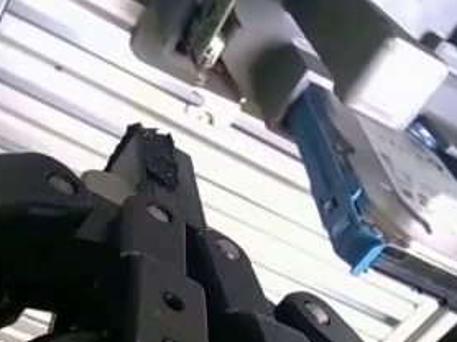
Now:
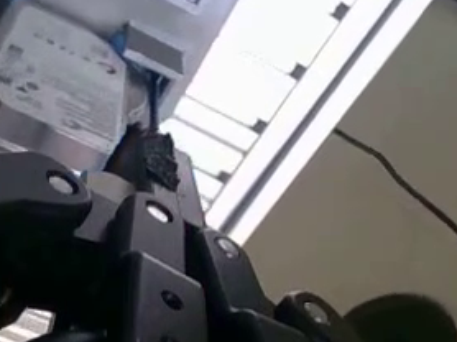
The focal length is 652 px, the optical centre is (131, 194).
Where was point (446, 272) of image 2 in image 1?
out of view
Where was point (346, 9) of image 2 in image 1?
out of view
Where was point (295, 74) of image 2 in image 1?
out of view
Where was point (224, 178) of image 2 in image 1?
out of view
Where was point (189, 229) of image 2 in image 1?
on the gripper
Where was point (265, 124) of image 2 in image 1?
out of view
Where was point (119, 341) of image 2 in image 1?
on the gripper
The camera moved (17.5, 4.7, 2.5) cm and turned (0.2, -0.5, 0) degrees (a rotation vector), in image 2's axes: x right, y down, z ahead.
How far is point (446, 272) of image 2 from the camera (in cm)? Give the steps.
Match in image 1: out of view, so can't triangulate
Estimated depth ≈ 148.2 cm
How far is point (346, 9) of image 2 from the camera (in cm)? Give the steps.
Match in image 1: out of view, so can't triangulate
Estimated depth ≈ 35.4 cm
